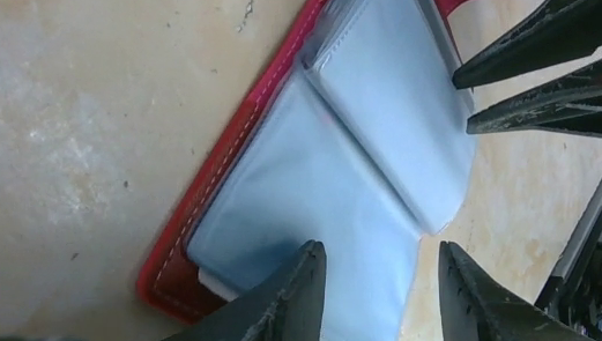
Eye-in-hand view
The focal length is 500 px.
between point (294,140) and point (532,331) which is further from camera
point (294,140)
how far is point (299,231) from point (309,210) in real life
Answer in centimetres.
0.7 centimetres
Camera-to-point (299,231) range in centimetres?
15.0 centimetres
